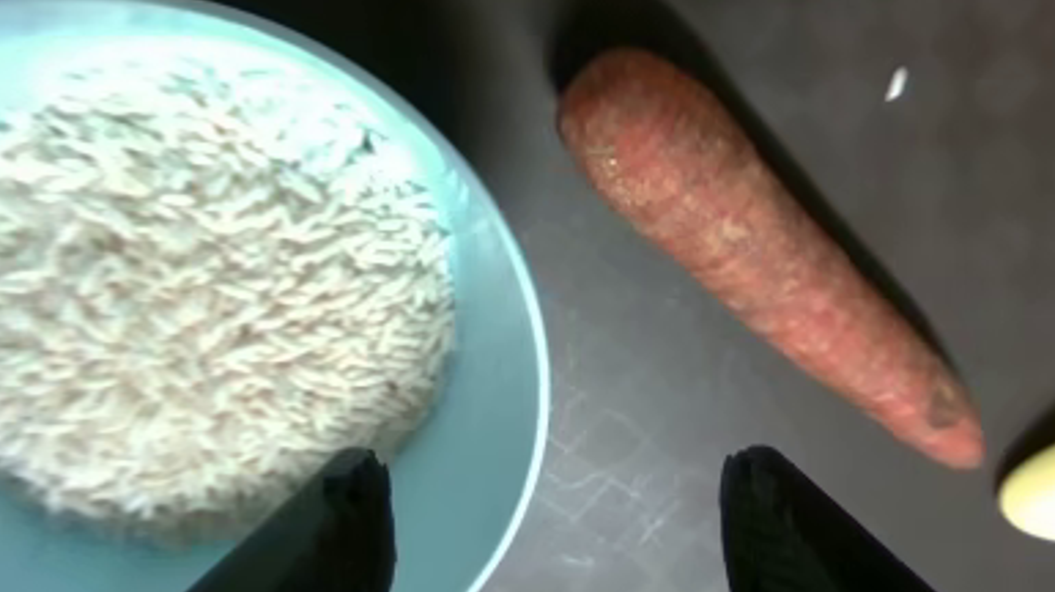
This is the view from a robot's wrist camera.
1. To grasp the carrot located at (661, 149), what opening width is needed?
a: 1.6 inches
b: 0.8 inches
b
